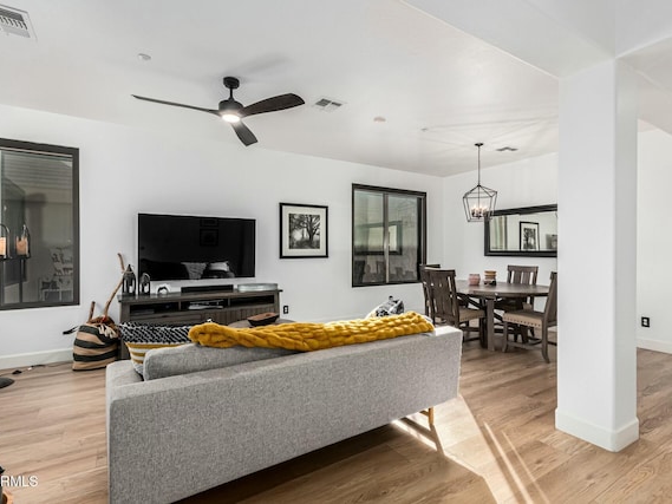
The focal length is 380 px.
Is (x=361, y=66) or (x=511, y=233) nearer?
(x=361, y=66)

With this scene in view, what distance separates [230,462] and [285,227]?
12.8ft

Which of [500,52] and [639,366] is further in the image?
[639,366]

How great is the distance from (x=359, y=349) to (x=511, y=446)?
1124 millimetres

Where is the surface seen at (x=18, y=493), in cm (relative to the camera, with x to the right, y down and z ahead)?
(-154, 118, 182)

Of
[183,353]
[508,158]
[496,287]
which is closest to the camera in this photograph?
[183,353]

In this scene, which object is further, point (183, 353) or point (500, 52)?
point (500, 52)

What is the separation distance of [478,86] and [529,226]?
3.15m

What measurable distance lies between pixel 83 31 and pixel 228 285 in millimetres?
3078

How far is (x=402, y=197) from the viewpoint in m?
6.67

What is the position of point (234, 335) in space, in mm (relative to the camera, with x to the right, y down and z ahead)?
(-497, 410, 1847)

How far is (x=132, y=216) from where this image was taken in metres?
4.35

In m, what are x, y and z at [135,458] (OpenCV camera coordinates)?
(-0.78, 0.80, 1.46)

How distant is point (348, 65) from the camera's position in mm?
2833

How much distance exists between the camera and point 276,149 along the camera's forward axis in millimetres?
5214

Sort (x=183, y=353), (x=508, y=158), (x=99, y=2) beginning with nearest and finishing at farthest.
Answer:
1. (x=183, y=353)
2. (x=99, y=2)
3. (x=508, y=158)

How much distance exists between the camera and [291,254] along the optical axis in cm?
544

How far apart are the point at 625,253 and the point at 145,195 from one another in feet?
14.9

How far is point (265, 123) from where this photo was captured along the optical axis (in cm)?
413

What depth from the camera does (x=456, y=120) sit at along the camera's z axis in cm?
400

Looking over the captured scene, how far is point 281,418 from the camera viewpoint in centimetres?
182

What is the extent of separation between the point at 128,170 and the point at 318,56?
2810 millimetres

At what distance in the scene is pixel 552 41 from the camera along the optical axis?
2060 mm
